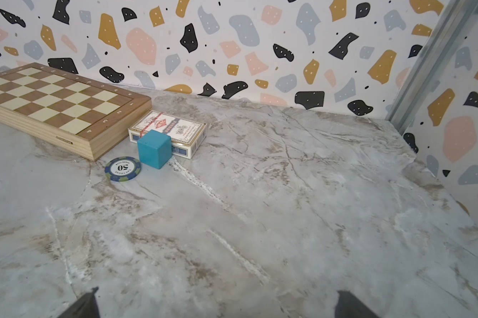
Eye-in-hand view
Does the blue block at [155, 148] have a width larger than 9 cm? Yes or no? No
How far is the blue block at [155, 148] from me, looking through this camera in centimeters? The estimated depth of the blue block at [155, 148] from the camera is 27.3 cm.
Give me the depth of the poker chip at [124, 167]. (Unit: centimeters) From the lens, the poker chip at [124, 167] is about 28.3 cm away.
